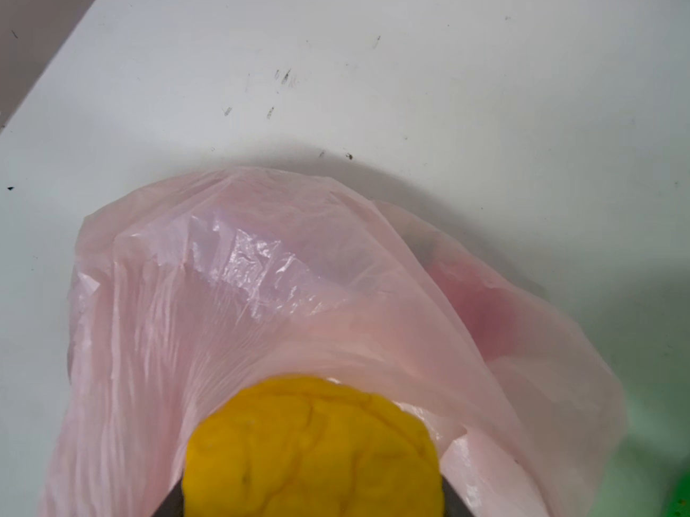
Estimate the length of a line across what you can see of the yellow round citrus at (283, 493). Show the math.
Physical size ~ 5.4 cm
Opposite edges: (184, 493), (442, 493)
Apparent size = 442 - 184 = 258 px
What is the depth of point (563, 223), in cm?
27.7
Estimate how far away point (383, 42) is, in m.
0.330
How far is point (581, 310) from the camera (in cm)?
26.2
